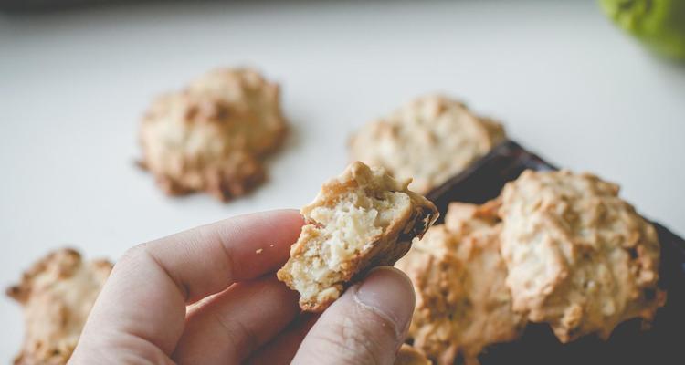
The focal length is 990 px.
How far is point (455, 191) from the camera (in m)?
0.320
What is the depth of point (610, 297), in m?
0.288
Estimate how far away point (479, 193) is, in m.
0.326
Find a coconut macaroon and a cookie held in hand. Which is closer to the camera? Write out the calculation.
Coconut macaroon: pixel (578, 253), depth: about 28.9 cm
Cookie held in hand: pixel (353, 233), depth: about 25.1 cm
Comparison: 25.1 < 28.9
Closer: cookie held in hand
